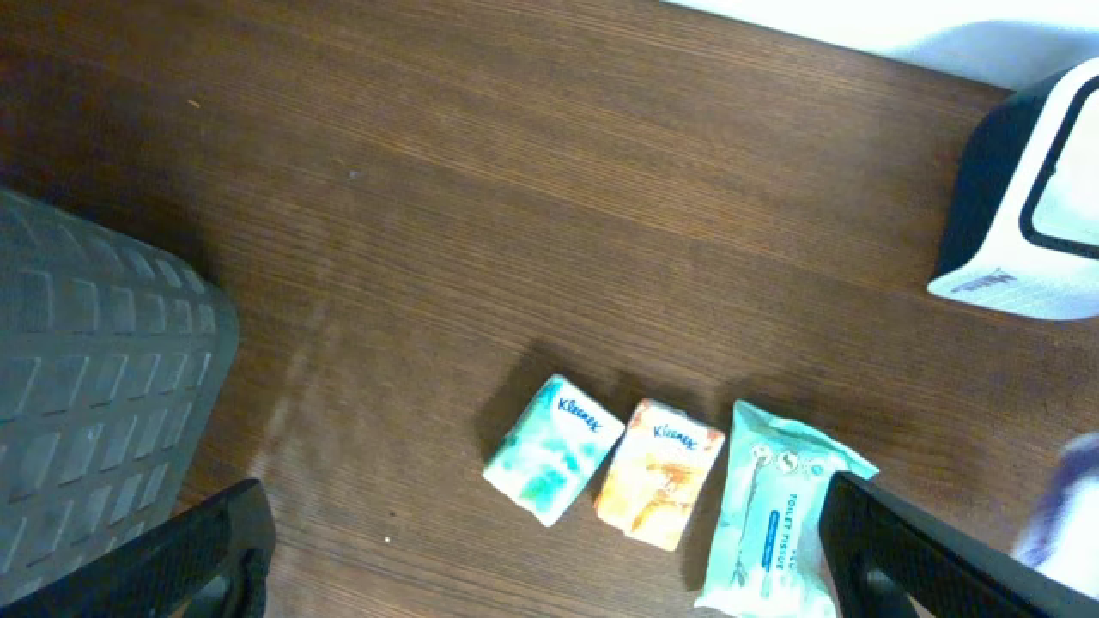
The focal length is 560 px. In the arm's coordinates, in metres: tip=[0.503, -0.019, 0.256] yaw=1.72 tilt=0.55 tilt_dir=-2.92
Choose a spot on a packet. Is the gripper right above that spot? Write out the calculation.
Packet: at (562, 436)
Spot straight below the gripper: (567, 405)
Error right in the picture ≈ -0.003 m
Error up in the picture ≈ -0.018 m
Picture right, in the arm's axes = (cos(yaw), sin(yaw)) = (cos(1.72), sin(1.72)) = (-0.149, 0.989)
Picture up, in the arm's axes = (-sin(yaw), cos(yaw)) = (-0.989, -0.149)
Move = error right · picture right + error up · picture up = -0.003 · (-0.149, 0.989) + (-0.018) · (-0.989, -0.149) = (0.018, 0.000) m
Target = tip + move = (0.503, -0.019) + (0.018, 0.000) = (0.521, -0.019) m
Length of the move = √(0.018² + 0.000²) = 0.018 m
Lined up (within 0.02 m)? 0.018 < 0.02, so yes
